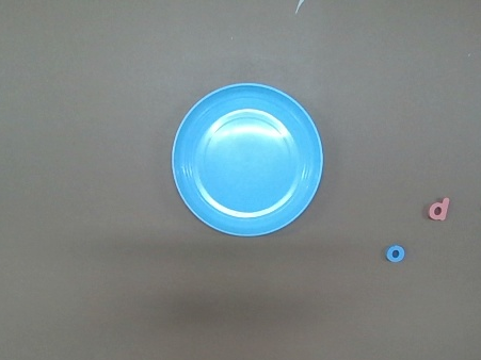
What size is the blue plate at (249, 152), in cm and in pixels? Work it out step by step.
Actual size: about 19.7 cm
Edge pixels: (194, 213), (300, 106)
Apparent size = sqrt((300 - 194)^2 + (213 - 106)^2) = 151 px
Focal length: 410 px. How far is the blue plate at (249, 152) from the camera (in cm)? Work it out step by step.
Depth = focal length * actual size / apparent size = 410 * 19.7 / 151 = 53.5 cm
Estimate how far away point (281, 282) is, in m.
0.602
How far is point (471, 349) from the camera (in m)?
0.626
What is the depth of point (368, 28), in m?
0.528
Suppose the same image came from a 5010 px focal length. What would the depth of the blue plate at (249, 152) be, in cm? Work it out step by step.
Depth = focal length * actual size / apparent size = 5010 * 19.7 / 151 = 653.6 cm
